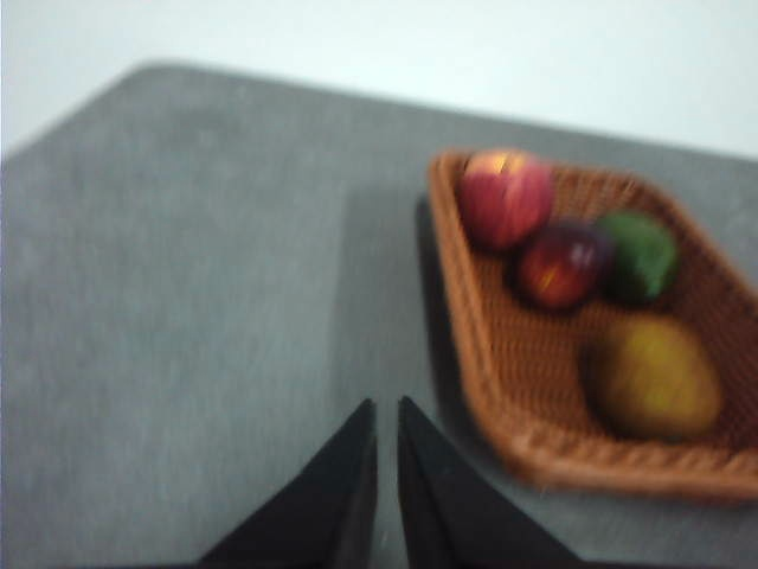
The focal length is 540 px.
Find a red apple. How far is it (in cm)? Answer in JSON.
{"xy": [506, 186], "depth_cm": 36.6}
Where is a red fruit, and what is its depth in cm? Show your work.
Position in the image: (564, 263)
Opposite edges: (530, 298), (598, 230)
Apparent size = √((598 - 530)² + (298 - 230)²) = 96 px
Physical size ≈ 6.0 cm
Distance from the camera = focal length · physical size / apparent size = 540 · 6.0 / 96 = 33.8 cm
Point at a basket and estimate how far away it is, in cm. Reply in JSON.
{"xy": [516, 350], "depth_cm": 32.5}
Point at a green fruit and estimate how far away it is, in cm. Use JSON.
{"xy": [646, 261], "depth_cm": 35.1}
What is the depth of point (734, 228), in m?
0.549
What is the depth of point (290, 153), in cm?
51.5
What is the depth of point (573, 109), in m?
0.709
